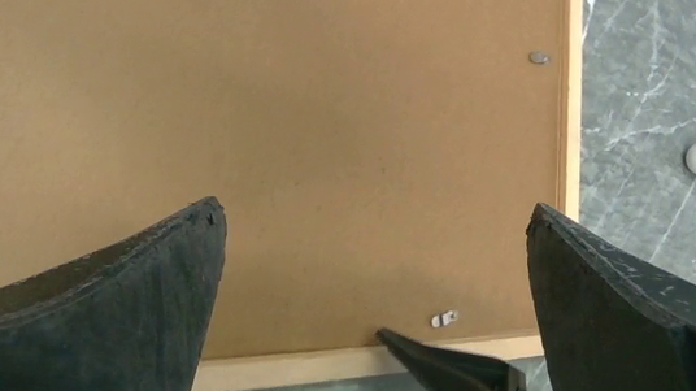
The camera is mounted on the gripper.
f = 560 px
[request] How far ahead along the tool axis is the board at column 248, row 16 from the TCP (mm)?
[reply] 185 mm
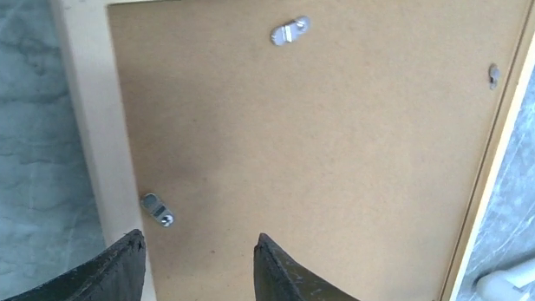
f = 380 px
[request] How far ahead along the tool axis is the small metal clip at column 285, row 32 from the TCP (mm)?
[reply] 86 mm
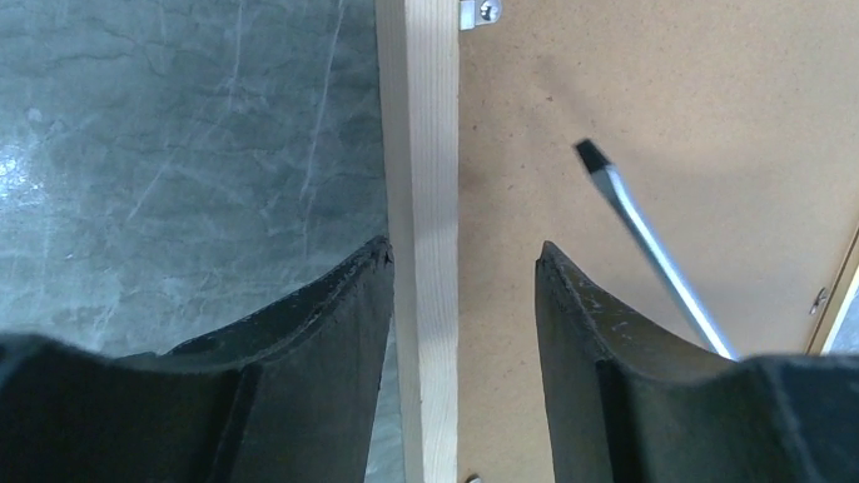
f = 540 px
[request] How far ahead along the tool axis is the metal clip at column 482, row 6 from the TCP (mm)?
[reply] 47 mm
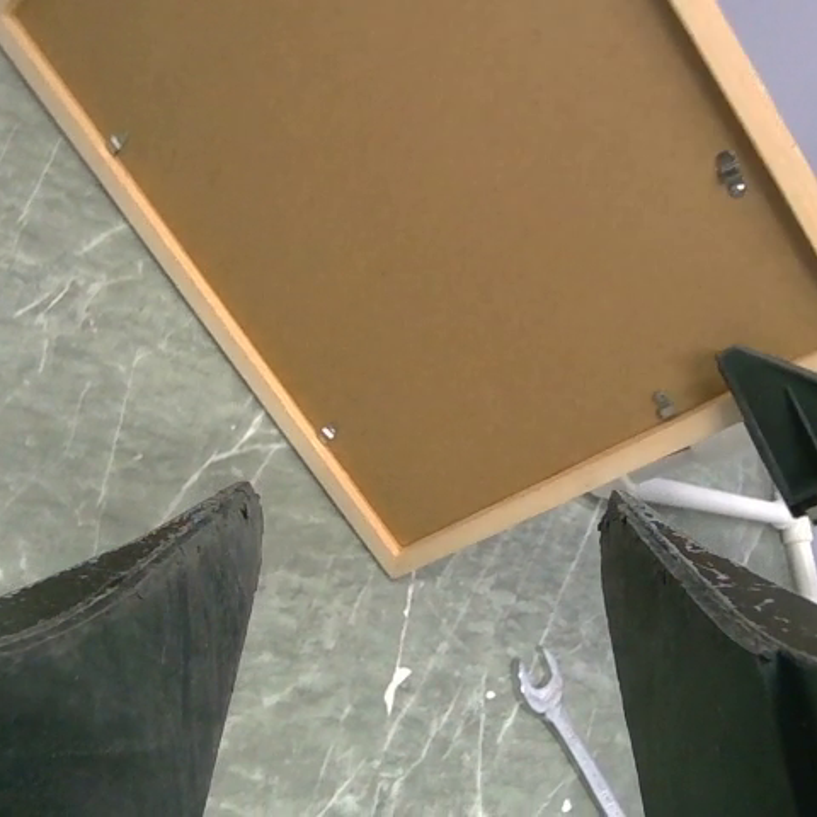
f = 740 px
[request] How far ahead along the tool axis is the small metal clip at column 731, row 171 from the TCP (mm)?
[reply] 214 mm
